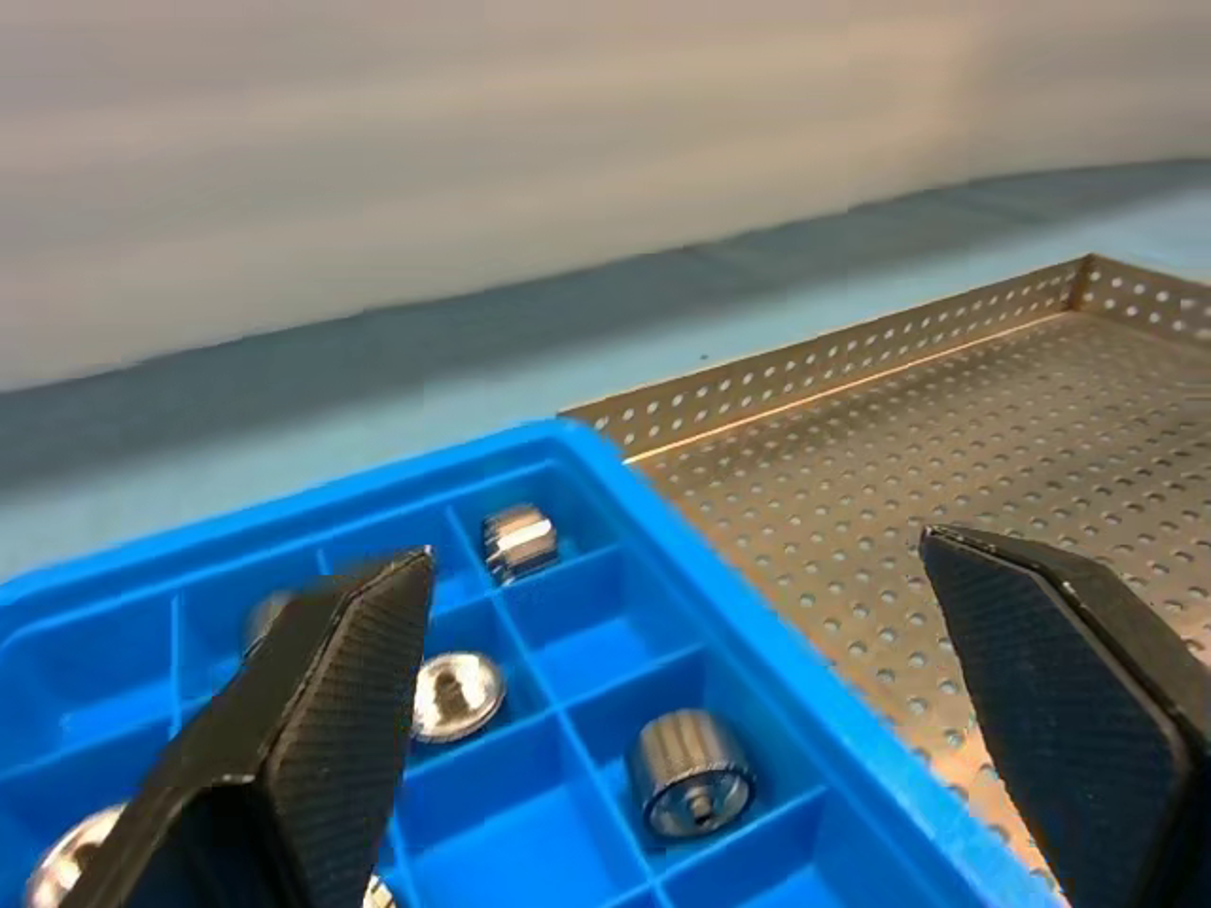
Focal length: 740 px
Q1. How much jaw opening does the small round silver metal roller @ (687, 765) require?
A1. Around 33 mm across.

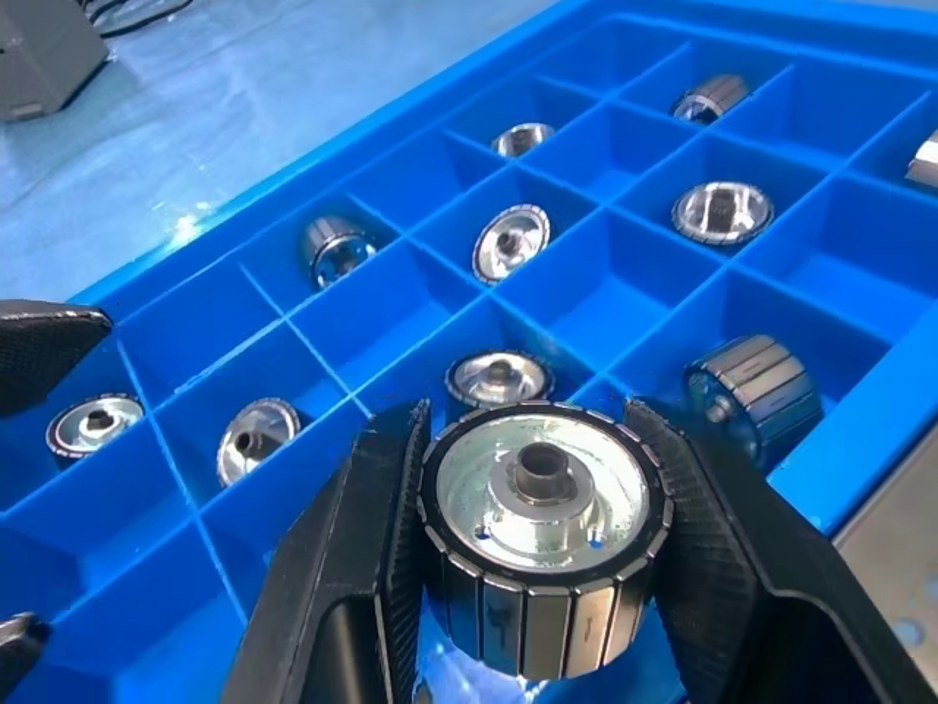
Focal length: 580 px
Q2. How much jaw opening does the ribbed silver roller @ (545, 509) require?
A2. Around 30 mm across.

